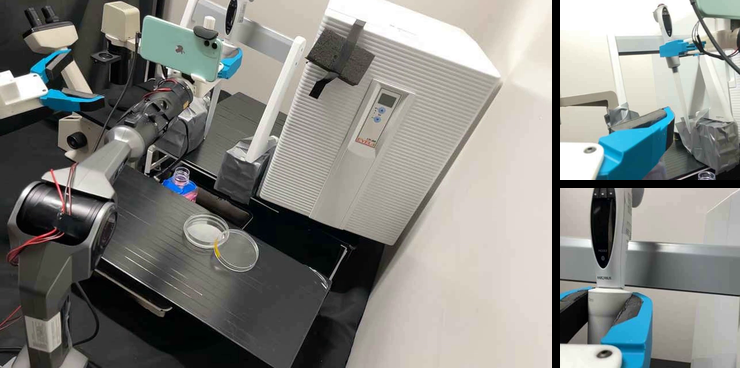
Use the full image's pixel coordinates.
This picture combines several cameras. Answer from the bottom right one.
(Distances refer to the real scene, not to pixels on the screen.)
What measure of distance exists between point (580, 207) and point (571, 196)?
65mm

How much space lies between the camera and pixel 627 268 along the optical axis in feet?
0.724

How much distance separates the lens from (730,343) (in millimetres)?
291

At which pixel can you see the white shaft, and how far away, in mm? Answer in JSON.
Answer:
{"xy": [604, 312], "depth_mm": 122}

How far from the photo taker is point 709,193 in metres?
0.816

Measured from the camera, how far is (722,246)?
20.4 centimetres

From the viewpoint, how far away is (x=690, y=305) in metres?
0.806

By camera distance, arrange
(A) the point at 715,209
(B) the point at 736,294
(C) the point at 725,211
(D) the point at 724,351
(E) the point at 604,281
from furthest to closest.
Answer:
(A) the point at 715,209 > (C) the point at 725,211 > (D) the point at 724,351 > (B) the point at 736,294 > (E) the point at 604,281

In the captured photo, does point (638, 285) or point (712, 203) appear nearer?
point (638, 285)

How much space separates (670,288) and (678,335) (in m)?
0.655

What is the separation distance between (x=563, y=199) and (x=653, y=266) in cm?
90.0

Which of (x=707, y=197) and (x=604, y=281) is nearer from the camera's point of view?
(x=604, y=281)

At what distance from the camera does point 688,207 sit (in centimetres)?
83.4

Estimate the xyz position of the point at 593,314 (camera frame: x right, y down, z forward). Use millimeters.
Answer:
(-33, 21, 123)

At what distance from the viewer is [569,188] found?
949 millimetres

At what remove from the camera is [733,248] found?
20.1 cm

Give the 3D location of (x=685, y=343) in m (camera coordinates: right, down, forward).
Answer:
(0.144, 0.267, 0.807)

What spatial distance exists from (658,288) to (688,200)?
2.365 ft
